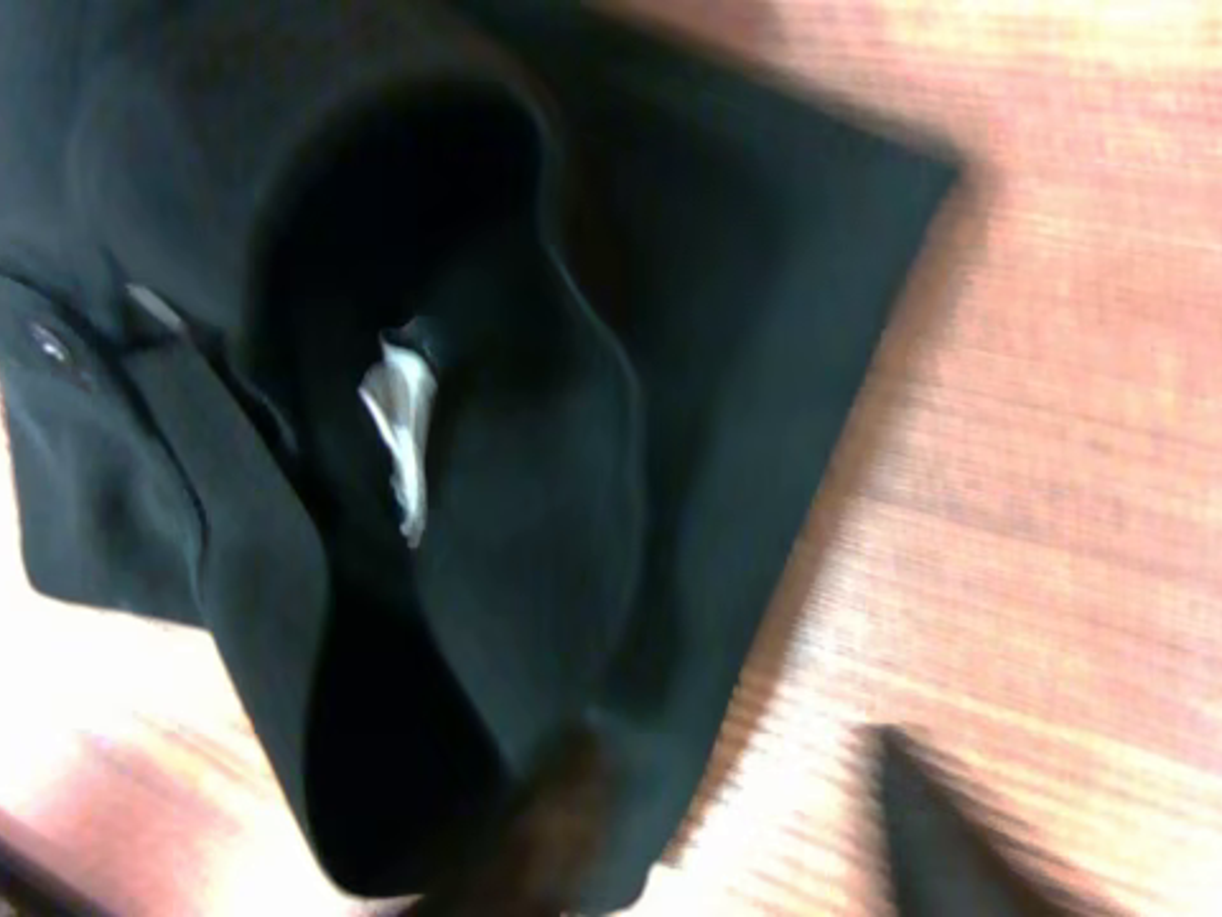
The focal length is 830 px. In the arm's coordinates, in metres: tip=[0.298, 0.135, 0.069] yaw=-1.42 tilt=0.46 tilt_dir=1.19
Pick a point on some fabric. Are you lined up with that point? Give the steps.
Fabric: pixel (627, 314)
Going straight down, the gripper lands at: (892, 554)
Gap right in the picture ≈ -0.050 m
Gap up in the picture ≈ 0.047 m
Picture right, in the arm's axes = (cos(yaw), sin(yaw)) = (cos(-1.42), sin(-1.42)) = (0.150, -0.989)
Picture up, in the arm's axes = (-sin(yaw), cos(yaw)) = (0.989, 0.150)
Move = gap right * picture right + gap up * picture up = -0.050 * (0.150, -0.989) + 0.047 * (0.989, 0.150) = (0.039, 0.057) m
New position = tip + move = (0.298, 0.135) + (0.039, 0.057) = (0.337, 0.192) m
Distance to move = sqrt(0.039^2 + 0.057^2) = 0.069 m
Lined up (within 0.02 m)? 0.069 >= 0.02, so no
